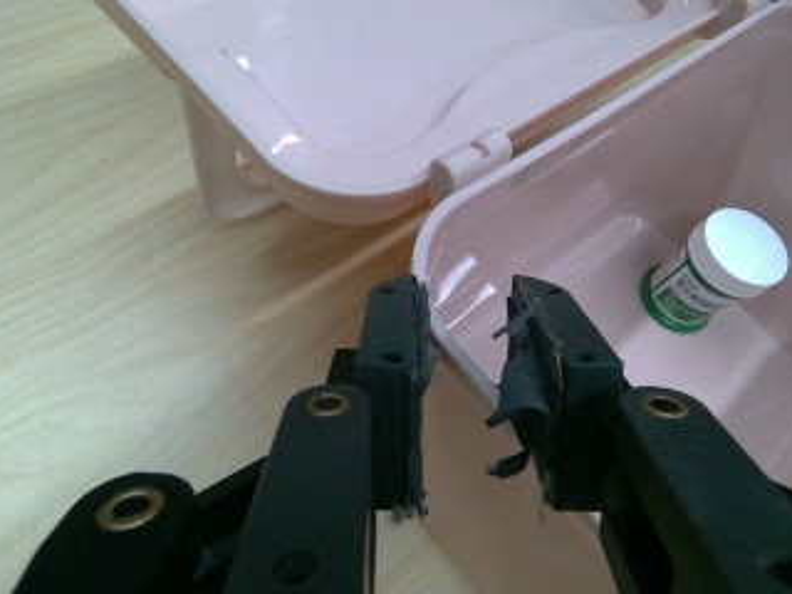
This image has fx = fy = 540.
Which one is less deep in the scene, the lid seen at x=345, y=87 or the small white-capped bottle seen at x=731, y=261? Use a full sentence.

Between the lid seen at x=345, y=87 and the small white-capped bottle seen at x=731, y=261, the one more in the foreground is the lid.

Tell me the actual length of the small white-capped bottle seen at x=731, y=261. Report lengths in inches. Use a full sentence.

Tip to tip, the small white-capped bottle seen at x=731, y=261 measures about 2.5 inches.

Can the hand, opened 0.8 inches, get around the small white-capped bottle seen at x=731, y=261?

No.

